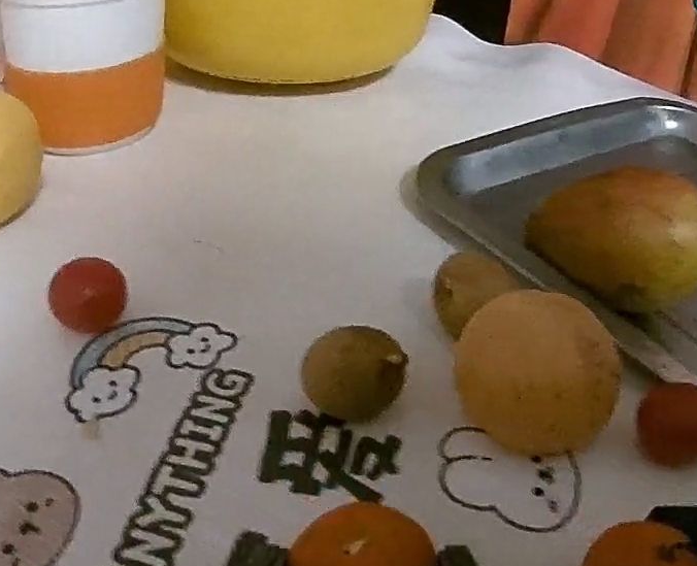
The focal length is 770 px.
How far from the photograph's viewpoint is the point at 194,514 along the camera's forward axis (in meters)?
0.178

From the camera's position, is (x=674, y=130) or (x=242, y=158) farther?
(x=674, y=130)

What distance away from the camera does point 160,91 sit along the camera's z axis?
0.358 m

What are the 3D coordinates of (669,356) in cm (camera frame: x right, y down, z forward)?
(10.3, 2.2, 22.9)

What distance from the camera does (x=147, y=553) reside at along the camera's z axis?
16.7 centimetres

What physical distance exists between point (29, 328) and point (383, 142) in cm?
20.2

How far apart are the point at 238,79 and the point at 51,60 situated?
0.458 ft

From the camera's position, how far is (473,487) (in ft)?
0.632

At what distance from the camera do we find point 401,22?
1.329ft

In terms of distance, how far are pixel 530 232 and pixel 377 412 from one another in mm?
108

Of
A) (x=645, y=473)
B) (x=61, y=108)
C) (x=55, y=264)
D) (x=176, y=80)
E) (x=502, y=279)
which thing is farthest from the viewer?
(x=176, y=80)

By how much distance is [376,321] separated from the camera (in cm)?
25.1

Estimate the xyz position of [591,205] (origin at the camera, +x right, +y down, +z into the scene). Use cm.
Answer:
(8.1, -2.7, 24.8)

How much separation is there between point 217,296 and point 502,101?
10.12 inches

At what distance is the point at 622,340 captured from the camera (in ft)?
0.768

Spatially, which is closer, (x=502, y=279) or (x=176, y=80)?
(x=502, y=279)

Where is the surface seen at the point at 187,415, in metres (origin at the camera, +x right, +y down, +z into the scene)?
(-0.045, 0.036, 0.207)

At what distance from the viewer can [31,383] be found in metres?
0.212

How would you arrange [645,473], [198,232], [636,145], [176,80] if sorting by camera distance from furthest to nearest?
[176,80] > [636,145] > [198,232] > [645,473]

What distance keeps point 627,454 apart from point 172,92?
313mm

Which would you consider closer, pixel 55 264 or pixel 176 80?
pixel 55 264

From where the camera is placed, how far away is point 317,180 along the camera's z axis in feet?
1.089

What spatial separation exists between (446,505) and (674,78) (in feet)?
2.323
